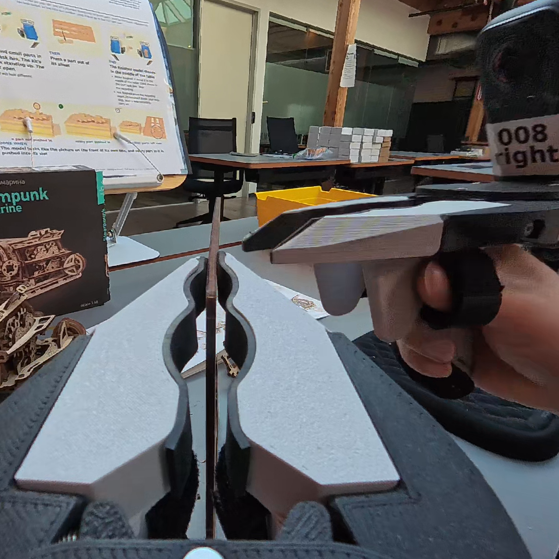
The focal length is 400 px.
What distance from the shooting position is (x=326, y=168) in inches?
128.24

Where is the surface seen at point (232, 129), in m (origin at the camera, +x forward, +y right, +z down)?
(3.816, -0.496, -1.418)

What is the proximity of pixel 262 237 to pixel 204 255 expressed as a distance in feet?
1.858

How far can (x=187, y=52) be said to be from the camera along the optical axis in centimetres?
476.7

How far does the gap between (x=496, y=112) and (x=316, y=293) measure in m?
0.392

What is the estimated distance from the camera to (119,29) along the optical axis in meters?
0.596

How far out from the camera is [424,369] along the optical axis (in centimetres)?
22.8

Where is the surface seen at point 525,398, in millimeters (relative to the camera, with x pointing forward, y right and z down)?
(233, 125, 63)

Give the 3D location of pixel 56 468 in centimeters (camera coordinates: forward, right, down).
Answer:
(6.0, -3.7, 3.1)

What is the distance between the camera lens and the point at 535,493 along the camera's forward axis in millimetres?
302

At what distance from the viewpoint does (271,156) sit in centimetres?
314.6

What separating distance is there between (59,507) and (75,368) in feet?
0.101

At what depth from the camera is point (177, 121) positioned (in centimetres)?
67.0

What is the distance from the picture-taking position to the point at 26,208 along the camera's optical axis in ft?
1.265

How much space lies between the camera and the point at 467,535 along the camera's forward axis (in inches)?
2.41
